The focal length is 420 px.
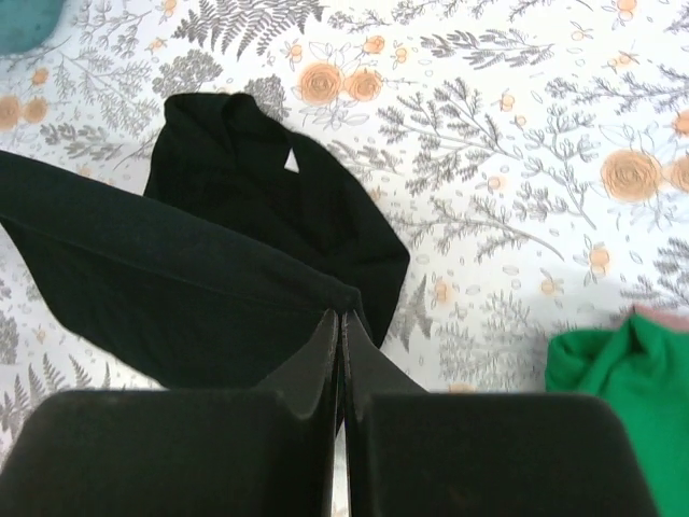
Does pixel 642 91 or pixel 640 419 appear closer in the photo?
pixel 640 419

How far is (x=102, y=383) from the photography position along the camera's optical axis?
387mm

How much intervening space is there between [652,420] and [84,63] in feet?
1.871

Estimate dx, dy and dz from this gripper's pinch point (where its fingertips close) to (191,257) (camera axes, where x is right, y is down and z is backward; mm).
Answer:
(-63, -21, -28)

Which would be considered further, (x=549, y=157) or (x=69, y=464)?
(x=549, y=157)

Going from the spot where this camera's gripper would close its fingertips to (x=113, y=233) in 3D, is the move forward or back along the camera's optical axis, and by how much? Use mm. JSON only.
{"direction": "forward", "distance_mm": 44}

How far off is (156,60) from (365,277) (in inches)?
12.20

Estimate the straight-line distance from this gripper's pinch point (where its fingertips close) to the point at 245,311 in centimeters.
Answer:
21.0

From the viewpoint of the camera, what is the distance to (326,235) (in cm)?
34.8

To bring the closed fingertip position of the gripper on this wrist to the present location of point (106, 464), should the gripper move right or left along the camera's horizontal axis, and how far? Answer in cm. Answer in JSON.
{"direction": "left", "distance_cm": 1.6}

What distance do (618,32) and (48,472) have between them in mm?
427

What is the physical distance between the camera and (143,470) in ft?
0.099

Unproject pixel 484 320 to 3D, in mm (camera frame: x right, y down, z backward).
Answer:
(107, 43, -321)

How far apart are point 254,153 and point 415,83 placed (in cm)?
15.2

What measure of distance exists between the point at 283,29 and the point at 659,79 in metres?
0.316

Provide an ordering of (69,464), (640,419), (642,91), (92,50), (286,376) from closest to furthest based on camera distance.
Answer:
1. (69,464)
2. (286,376)
3. (640,419)
4. (642,91)
5. (92,50)

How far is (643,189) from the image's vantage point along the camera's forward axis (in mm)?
309

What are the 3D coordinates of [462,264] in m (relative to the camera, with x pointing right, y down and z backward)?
(0.092, 0.001, -0.330)

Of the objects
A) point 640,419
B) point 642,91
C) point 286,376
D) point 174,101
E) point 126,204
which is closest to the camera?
point 286,376

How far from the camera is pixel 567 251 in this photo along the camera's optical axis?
1.032ft

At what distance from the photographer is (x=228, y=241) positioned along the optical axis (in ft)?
0.560

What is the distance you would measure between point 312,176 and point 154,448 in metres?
0.342

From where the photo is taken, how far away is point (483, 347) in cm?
31.9

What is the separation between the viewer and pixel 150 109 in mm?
416

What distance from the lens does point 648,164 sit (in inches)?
12.22

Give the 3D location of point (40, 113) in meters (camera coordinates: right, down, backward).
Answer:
(-0.326, -0.160, -0.447)

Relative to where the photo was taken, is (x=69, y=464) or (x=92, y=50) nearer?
(x=69, y=464)
